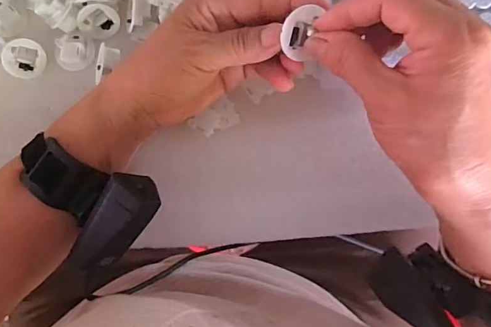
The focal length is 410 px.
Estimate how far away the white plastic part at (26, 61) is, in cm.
33.6
